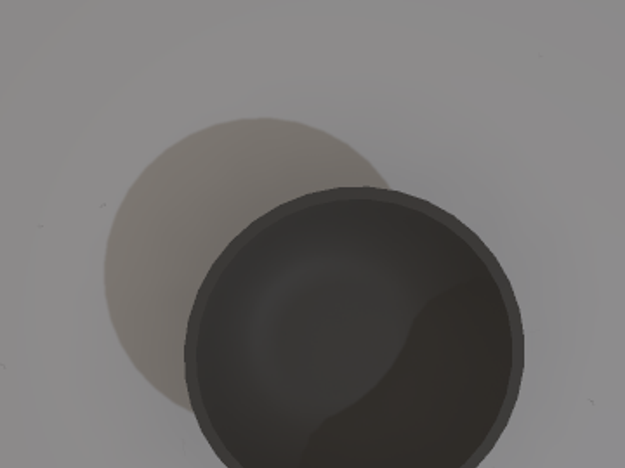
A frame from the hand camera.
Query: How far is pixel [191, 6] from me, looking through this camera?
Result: ~232 mm
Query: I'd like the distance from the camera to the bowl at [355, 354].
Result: ~236 mm
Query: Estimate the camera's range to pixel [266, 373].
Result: ~233 mm
